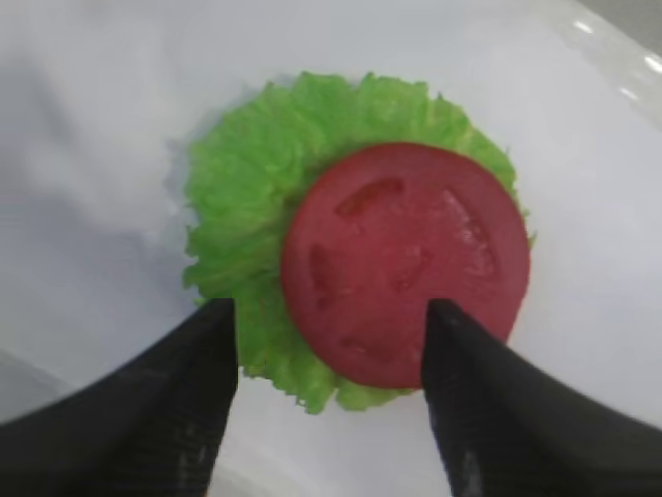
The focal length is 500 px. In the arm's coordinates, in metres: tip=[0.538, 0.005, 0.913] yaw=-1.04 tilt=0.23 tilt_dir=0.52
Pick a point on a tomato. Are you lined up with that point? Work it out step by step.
Tomato: at (403, 260)
Spot straight below the gripper: (331, 291)
Error right in the picture ≈ 0.024 m
Error up in the picture ≈ 0.011 m
Picture right, in the arm's axes = (cos(yaw), sin(yaw)) = (cos(-1.04), sin(-1.04)) = (0.506, -0.862)
Picture up, in the arm's axes = (-sin(yaw), cos(yaw)) = (0.862, 0.506)
Move = error right * picture right + error up * picture up = 0.024 * (0.506, -0.862) + 0.011 * (0.862, 0.506) = (0.022, -0.015) m
Goal = tip + move = (0.538, 0.005) + (0.022, -0.015) = (0.560, -0.010) m
Length of the move = sqrt(0.022^2 + (-0.015)^2) = 0.027 m
Lined up (within 0.02 m)? 0.027 >= 0.02, so no
